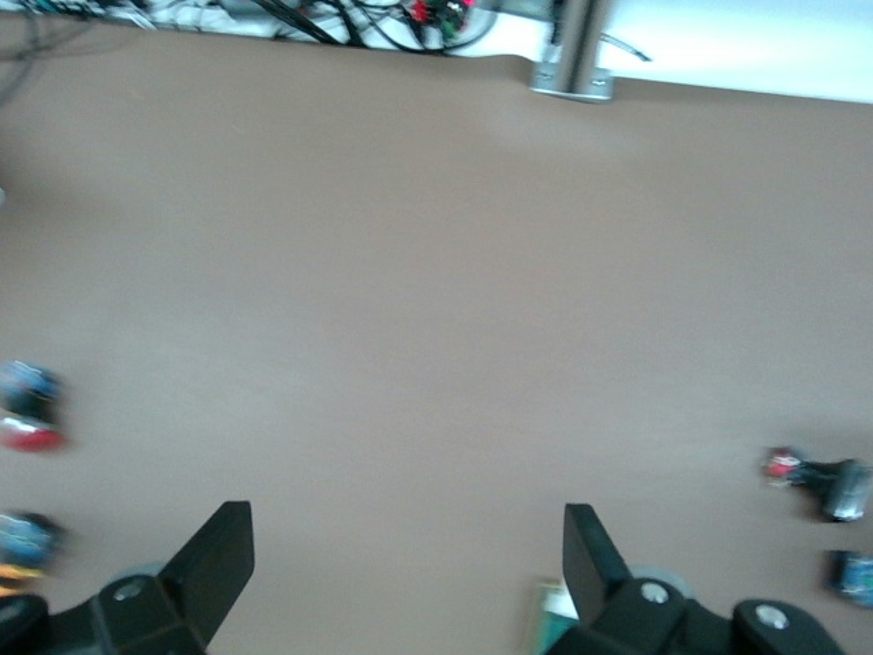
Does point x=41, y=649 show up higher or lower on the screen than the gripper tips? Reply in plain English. Point x=41, y=649 is lower in the photo.
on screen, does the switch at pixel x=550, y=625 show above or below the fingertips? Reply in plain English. The switch at pixel x=550, y=625 appears below the fingertips in the 2D image.
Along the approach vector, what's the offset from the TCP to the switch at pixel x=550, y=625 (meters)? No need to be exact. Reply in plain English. Along the tool axis, the switch at pixel x=550, y=625 sits beyond the tool tip by 0.23 meters.
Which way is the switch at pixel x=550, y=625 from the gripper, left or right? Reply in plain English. For alignment with the switch at pixel x=550, y=625, the direction of travel is right.
